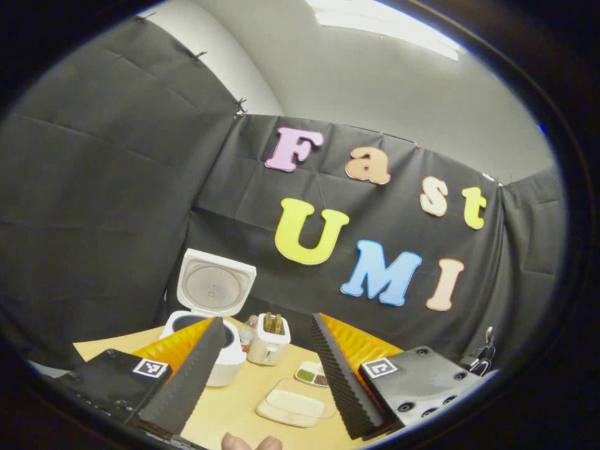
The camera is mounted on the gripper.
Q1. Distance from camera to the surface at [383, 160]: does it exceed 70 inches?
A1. no

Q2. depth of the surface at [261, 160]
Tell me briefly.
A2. In this image, the depth of the surface at [261, 160] is roughly 119.1 centimetres.

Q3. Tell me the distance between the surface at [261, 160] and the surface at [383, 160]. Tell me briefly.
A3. The surface at [261, 160] and the surface at [383, 160] are 74.5 centimetres apart.

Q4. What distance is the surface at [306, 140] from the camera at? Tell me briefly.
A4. The distance from the camera to the surface at [306, 140] is 117.2 centimetres.

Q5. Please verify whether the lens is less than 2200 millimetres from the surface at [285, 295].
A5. yes

